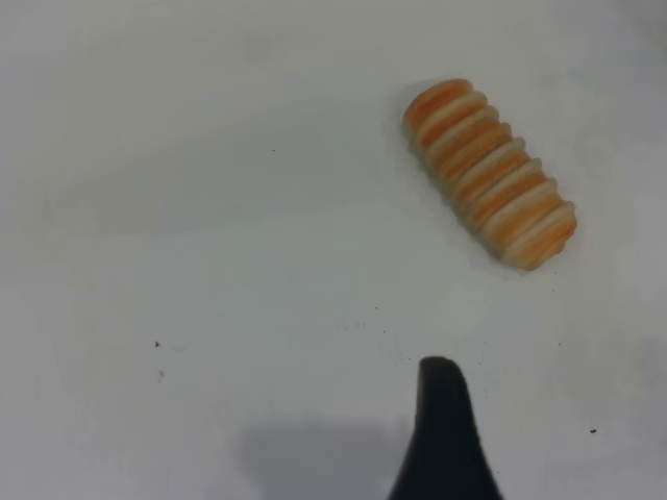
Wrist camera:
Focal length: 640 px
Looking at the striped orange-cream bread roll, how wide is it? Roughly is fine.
Roughly 6 cm
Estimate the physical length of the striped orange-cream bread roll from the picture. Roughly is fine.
Roughly 15 cm
